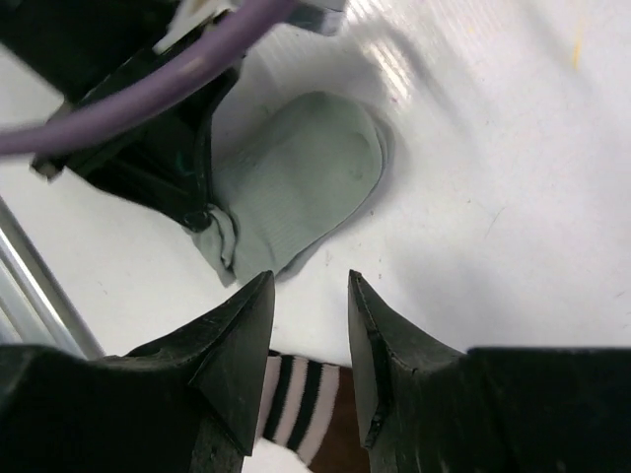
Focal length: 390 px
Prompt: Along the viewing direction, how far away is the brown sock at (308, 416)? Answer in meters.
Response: Roughly 0.257 m

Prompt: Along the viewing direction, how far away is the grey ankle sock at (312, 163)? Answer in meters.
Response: Roughly 0.240 m

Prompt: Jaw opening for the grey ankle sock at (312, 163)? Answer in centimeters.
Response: Roughly 7.7 cm

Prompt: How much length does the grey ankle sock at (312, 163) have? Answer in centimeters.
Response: Roughly 14.2 cm

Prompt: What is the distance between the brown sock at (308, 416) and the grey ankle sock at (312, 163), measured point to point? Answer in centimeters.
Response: Roughly 16.7 cm

